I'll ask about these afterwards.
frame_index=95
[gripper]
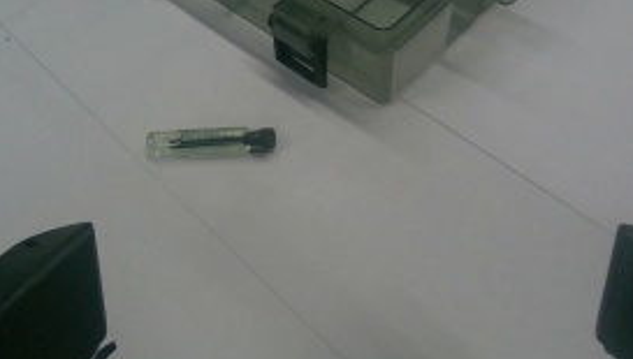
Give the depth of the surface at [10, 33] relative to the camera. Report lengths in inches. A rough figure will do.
10 inches.
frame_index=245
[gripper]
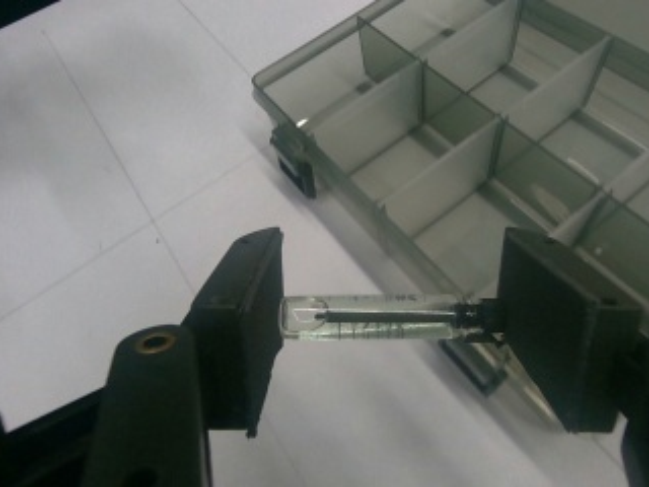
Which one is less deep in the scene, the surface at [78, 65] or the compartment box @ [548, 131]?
The compartment box @ [548, 131].
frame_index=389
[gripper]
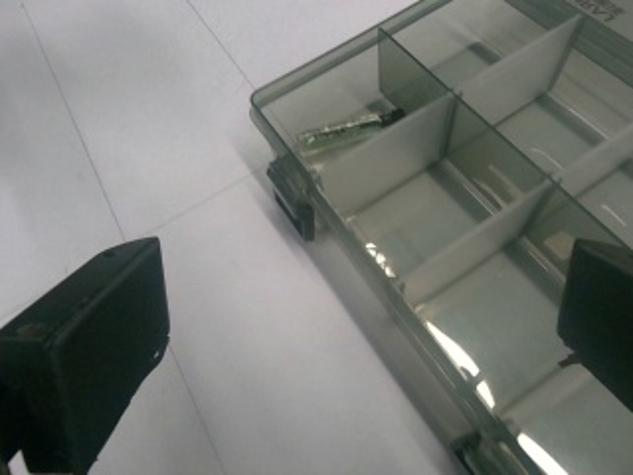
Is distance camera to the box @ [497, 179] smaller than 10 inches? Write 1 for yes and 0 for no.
1
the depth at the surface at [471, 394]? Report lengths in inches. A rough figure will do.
4 inches.
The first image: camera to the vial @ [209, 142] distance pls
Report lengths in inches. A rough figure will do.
8 inches.
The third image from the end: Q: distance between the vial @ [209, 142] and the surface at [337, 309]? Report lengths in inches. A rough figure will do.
3 inches.
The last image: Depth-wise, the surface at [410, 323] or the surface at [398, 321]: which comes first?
The surface at [410, 323].
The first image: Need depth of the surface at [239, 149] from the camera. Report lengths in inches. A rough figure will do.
8 inches.
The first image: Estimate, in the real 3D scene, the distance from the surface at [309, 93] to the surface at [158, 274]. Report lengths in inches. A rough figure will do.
4 inches.
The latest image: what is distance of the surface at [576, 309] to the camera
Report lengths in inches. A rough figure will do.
3 inches.
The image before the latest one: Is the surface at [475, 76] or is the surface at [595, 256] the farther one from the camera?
The surface at [475, 76].
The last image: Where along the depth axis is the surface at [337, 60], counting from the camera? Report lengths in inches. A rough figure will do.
7 inches.
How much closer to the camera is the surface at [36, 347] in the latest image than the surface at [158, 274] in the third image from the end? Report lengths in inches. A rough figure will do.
5 inches.
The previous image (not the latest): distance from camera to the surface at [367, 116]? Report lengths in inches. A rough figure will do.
8 inches.
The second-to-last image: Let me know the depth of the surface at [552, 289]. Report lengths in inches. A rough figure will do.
3 inches.
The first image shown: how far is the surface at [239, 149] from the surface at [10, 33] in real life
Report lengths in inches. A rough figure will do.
6 inches.
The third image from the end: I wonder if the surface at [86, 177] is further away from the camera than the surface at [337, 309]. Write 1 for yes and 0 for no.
1
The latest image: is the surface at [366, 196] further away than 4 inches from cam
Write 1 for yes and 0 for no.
1
